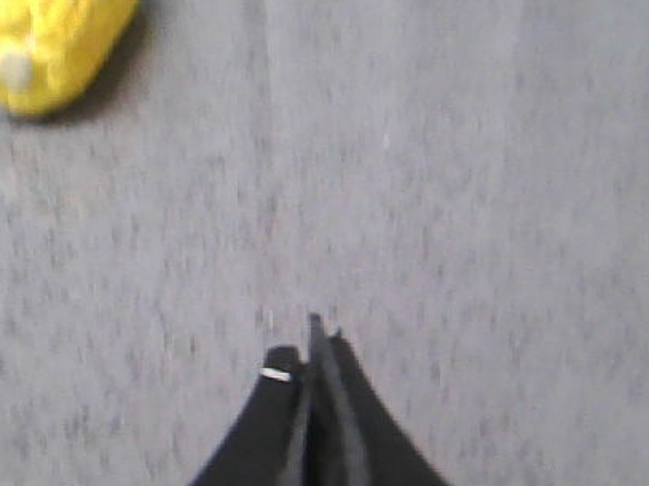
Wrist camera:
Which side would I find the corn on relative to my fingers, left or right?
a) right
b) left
b)

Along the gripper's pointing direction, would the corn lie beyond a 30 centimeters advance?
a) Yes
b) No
b)

